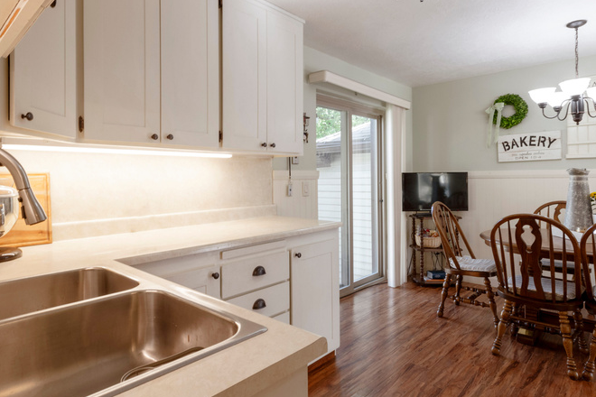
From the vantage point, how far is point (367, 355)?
266 centimetres

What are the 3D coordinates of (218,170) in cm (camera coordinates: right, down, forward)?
(-56, -20, 264)

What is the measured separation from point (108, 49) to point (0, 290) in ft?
3.64

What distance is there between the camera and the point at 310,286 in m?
2.44

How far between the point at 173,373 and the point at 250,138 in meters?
1.91

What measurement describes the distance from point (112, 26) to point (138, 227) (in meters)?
1.08

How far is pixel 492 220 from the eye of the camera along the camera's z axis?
176 inches

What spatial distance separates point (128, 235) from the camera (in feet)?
6.92

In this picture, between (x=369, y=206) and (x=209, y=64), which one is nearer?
(x=209, y=64)

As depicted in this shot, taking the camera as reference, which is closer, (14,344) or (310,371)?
(14,344)

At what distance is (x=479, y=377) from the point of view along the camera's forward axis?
94.2 inches

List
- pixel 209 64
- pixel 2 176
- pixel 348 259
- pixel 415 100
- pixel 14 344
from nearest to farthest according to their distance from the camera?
pixel 14 344 < pixel 2 176 < pixel 209 64 < pixel 348 259 < pixel 415 100

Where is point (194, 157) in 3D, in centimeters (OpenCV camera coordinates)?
(-69, -27, 250)

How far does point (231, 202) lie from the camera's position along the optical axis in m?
2.74

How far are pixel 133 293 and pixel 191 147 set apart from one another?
124cm

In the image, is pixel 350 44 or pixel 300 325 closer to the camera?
pixel 300 325

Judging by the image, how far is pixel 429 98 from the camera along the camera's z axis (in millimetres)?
4874

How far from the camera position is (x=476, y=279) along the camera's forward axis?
14.7ft

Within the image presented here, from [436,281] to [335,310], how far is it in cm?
211

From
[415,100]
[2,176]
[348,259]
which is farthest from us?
[415,100]

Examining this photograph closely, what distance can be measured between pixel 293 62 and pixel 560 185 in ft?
10.3

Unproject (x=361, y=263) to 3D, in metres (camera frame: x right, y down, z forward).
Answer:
(0.69, 0.71, 4.35)

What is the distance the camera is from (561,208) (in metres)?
3.69
